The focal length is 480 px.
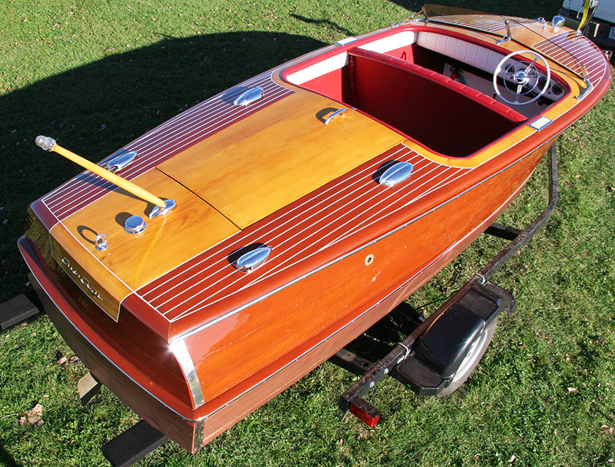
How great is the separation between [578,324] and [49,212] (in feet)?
12.6

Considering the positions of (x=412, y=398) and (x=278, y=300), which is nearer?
(x=278, y=300)

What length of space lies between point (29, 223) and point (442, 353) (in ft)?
8.68

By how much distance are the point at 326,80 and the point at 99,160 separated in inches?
103

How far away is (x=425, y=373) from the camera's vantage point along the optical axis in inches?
113

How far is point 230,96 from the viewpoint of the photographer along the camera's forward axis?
146 inches

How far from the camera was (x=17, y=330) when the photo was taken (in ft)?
12.0

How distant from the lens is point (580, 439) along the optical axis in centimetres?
307

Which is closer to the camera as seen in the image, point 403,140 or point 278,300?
point 278,300

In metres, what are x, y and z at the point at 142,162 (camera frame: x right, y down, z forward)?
(-1.08, -0.47, 3.18)

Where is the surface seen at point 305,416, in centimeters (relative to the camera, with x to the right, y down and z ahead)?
(-1, 121, 321)

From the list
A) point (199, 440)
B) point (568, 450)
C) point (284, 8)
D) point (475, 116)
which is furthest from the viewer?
point (284, 8)

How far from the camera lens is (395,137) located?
10.4 feet

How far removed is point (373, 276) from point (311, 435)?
1128mm

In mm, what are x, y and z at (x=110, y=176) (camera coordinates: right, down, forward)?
(-1071, -310, 2625)

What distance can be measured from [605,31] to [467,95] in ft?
12.8

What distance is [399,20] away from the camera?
25.3 feet

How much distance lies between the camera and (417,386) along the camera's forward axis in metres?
2.77

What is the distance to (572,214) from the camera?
4.57m

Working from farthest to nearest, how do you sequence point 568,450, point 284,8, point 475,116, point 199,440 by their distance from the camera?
point 284,8
point 475,116
point 568,450
point 199,440

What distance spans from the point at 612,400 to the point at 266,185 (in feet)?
9.02

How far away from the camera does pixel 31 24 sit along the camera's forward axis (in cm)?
752
